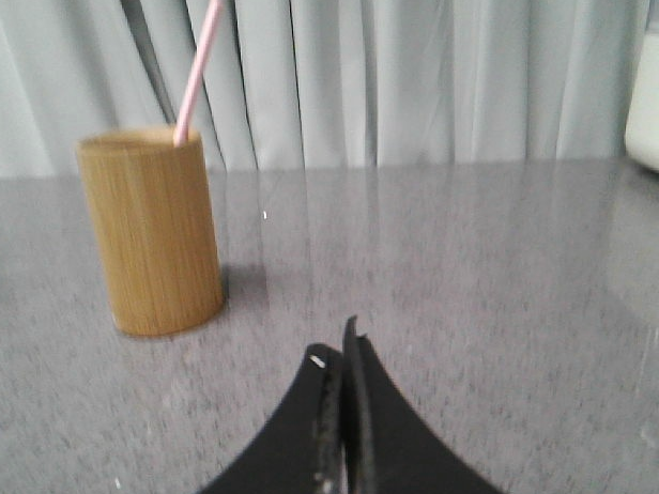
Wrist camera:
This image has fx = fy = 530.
Prompt: Taking 600 mm as the threshold, is the spot at (97, 350) beyond it from the camera?
1: No 2: Yes
Response: 1: No

Prompt: What's the depth of the spot at (293, 436) in this frame?
1: 132 mm 2: 77 mm 3: 226 mm
Response: 2: 77 mm

Prompt: How far is the spot at (439, 256) from where the picture was taken?
1: 473 mm 2: 858 mm 3: 261 mm
Response: 1: 473 mm

Prompt: Find the distance between the spot at (29, 138) and the camera.
1: 363 mm 2: 791 mm
Response: 2: 791 mm

Prompt: Tell me the distance from the viewpoint to the spot at (217, 108).
1: 1251 mm 2: 458 mm 3: 2067 mm 4: 757 mm
Response: 4: 757 mm

Prompt: Which object, the spot at (577, 463) or the spot at (31, 18), has more distance to the camera?
1: the spot at (577, 463) 2: the spot at (31, 18)
Response: 2: the spot at (31, 18)

Prompt: In three-dimensional space, how far apart are the spot at (577, 463) and the spot at (217, 108)?
1: 389 mm 2: 233 mm 3: 651 mm
Response: 3: 651 mm

Prompt: how far apart the spot at (29, 138) and the spot at (439, 256)
1: 654 mm 2: 1191 mm
Response: 1: 654 mm

